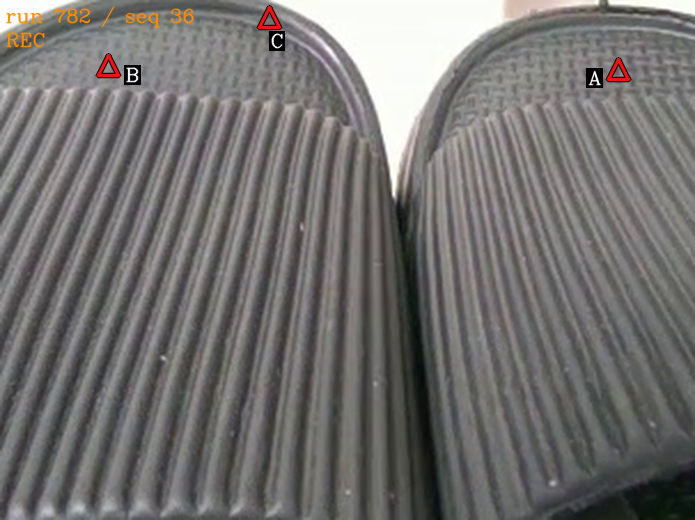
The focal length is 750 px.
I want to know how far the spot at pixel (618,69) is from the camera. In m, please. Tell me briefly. 0.140 m.
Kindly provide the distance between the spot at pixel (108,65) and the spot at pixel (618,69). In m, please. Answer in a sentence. My estimate is 0.090 m.
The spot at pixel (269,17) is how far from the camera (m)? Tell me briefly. 0.143 m from the camera.
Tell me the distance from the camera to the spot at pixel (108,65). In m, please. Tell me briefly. Somewhere near 0.125 m.
